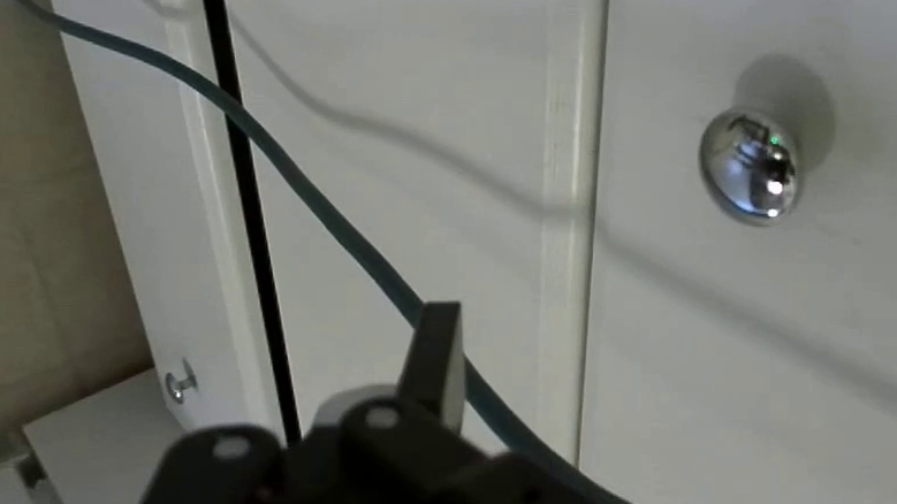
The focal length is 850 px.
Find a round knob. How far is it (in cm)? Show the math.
Pixel: (750, 167)
Edge pixels: (749, 112), (749, 221)
Apparent span = 221 - 112 = 109 px
True span: about 2.9 cm
Distance from the camera = focal length * true span / apparent span = 850 * 2.9 / 109 = 22.6 cm
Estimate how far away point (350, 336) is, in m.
0.483
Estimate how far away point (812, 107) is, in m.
0.217
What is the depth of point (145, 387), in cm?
98.9
